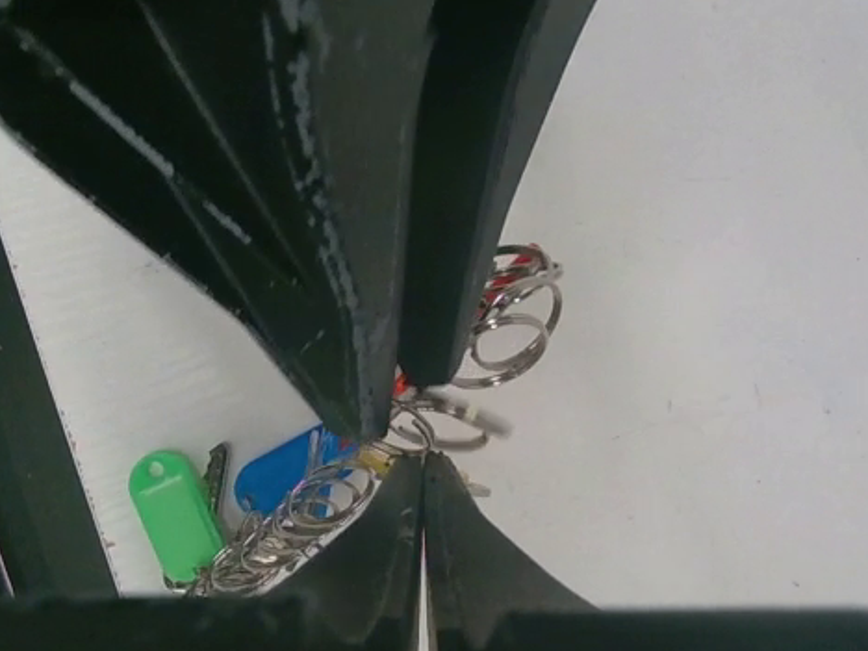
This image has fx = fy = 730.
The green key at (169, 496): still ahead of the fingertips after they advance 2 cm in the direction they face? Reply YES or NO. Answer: YES
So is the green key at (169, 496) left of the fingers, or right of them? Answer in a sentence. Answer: Aligning the TCP with the green key at (169, 496) requires a shift to the left.
